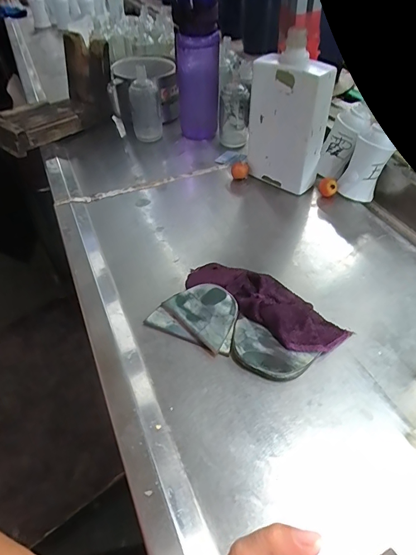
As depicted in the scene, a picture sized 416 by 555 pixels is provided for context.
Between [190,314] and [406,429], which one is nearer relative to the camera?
[406,429]

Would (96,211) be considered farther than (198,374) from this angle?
Yes

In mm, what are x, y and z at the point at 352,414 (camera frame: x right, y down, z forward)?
(129, 122, 341)

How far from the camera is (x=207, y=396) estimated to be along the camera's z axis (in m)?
0.356

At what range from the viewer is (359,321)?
42.1 cm

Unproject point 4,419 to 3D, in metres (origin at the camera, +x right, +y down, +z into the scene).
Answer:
(-0.517, 0.359, 0.968)

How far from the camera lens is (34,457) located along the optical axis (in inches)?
35.24

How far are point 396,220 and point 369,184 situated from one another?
0.236ft

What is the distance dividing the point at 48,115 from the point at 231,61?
0.386 meters

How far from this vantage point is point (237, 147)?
72.2cm

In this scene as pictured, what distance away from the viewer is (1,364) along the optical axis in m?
1.069

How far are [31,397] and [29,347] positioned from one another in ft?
0.541

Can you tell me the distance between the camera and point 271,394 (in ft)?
1.166

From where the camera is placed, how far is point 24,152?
2.221ft

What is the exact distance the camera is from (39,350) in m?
1.114

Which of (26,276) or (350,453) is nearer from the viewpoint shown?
(350,453)

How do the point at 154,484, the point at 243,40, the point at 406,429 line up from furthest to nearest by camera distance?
the point at 243,40 → the point at 406,429 → the point at 154,484

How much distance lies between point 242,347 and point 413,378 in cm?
16.7

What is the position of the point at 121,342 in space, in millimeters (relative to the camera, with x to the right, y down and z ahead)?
(-91, 68, 400)

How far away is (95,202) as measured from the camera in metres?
0.590

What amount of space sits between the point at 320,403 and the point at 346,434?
0.033m

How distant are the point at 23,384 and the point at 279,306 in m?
0.887

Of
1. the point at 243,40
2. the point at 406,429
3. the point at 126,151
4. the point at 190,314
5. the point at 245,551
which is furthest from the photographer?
the point at 243,40
